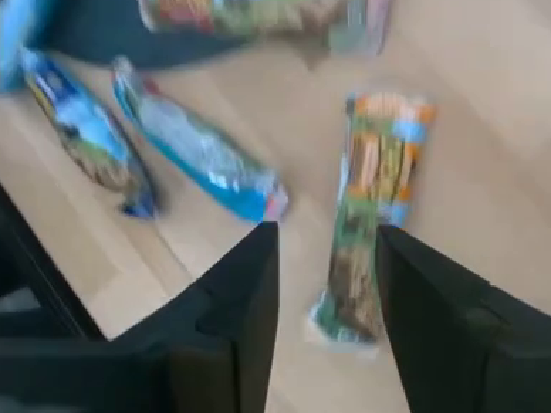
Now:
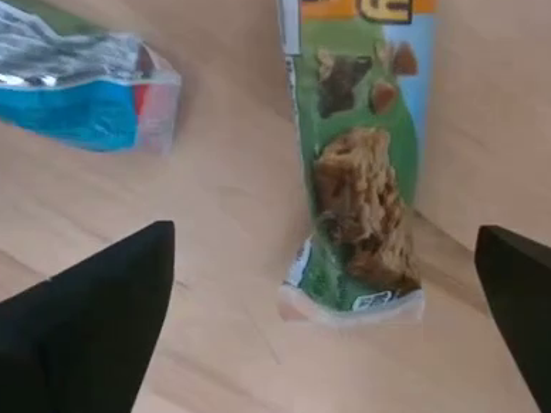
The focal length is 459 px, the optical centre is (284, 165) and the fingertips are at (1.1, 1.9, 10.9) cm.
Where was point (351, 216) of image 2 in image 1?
[345, 285]
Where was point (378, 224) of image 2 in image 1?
[358, 294]
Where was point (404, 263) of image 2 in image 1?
[368, 321]
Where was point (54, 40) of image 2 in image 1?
[241, 168]
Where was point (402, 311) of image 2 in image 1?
[363, 352]
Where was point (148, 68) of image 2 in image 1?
[276, 190]
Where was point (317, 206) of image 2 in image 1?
[331, 275]
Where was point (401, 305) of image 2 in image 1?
[363, 348]
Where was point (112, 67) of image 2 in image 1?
[260, 186]
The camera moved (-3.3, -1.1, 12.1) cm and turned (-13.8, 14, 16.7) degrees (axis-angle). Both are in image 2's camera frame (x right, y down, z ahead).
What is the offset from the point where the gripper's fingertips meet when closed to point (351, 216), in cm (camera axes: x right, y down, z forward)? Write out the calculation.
Same point in image 1: (345, 285)
Lens distortion: small
Without the rotation = (345, 285) rotated by (13.8, -14, -16.7) degrees = (248, 167)
Parallax in x = 248 - 351 = -103 px
Pixels from centre = 248 - 284 = -36 px
Depth = (focal length * move right - pixels from centre * move ahead) / parallax = (459 * (-3.3) - (-36) * 12.1) / (-103) = (-1514.7 - (-435.6)) / (-103) = -1079.1 / (-103) = 10.5 cm
Right of the camera = (x - centre x) * depth / focal length = (351 - 284) * 10.5 / 459 = 1.5 cm
Down from the camera = (y - centre y) * depth / focal length = (216 - 165) * 10.5 / 459 = 1.2 cm
Offset = (right, down, depth) - fingertips = (1.5, 1.2, 10.5) - (1.1, 1.9, 10.9) = (0.4, -0.7, -0.4) cm
Is that point where the fingertips would close? yes
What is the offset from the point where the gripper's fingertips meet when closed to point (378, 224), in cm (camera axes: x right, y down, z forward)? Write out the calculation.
Same point in image 1: (358, 294)
Lens distortion: small
Without the rotation = (358, 294) rotated by (13.8, -14, -16.7) degrees = (262, 171)
Parallax in x = 262 - 378 = -116 px
Pixels from centre = 262 - 284 = -22 px
Depth = (focal length * move right - pixels from centre * move ahead) / parallax = (459 * (-3.3) - (-22) * 12.1) / (-116) = (-1514.7 - (-266.2)) / (-116) = -1248.5 / (-116) = 10.8 cm
Right of the camera = (x - centre x) * depth / focal length = (378 - 284) * 10.8 / 459 = 2.2 cm
Down from the camera = (y - centre y) * depth / focal length = (224 - 165) * 10.8 / 459 = 1.4 cm
Offset = (right, down, depth) - fingertips = (2.2, 1.4, 10.8) - (1.1, 1.9, 10.9) = (1.1, -0.5, -0.1) cm
Is that point where the fingertips would close? yes
